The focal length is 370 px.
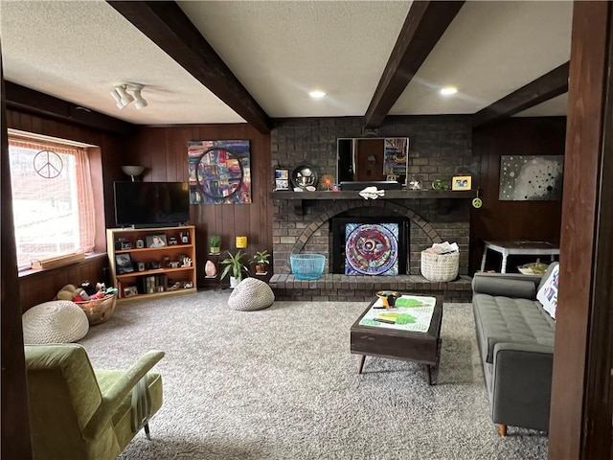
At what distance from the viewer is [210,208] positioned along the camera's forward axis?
5020 mm

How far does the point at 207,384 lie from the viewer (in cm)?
259

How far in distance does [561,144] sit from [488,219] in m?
1.25

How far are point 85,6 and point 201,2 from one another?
57 centimetres

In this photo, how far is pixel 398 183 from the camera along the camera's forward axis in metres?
4.59

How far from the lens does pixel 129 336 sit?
11.3 feet

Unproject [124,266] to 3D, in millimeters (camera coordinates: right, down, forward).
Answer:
(-2252, 457, 4566)

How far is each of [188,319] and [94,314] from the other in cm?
91

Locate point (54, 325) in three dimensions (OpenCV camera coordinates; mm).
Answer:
(-2201, 831, 3211)

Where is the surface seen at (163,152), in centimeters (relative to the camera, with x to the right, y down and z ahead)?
(-193, -104, 497)

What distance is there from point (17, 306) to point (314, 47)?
207 centimetres

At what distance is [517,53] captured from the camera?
2420mm

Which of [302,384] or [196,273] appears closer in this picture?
[302,384]

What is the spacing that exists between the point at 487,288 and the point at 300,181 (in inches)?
100

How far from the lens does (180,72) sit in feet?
9.06

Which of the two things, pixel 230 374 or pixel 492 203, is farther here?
pixel 492 203

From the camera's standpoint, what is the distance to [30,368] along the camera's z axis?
126 cm

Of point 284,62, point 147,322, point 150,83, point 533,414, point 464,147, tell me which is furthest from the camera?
point 464,147

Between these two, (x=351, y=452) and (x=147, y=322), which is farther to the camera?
(x=147, y=322)

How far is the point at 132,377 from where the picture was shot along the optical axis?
5.66 ft

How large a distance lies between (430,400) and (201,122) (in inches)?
161

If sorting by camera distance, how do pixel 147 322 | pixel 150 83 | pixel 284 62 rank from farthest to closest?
pixel 147 322 > pixel 150 83 > pixel 284 62

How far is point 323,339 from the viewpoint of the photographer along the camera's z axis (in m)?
3.34
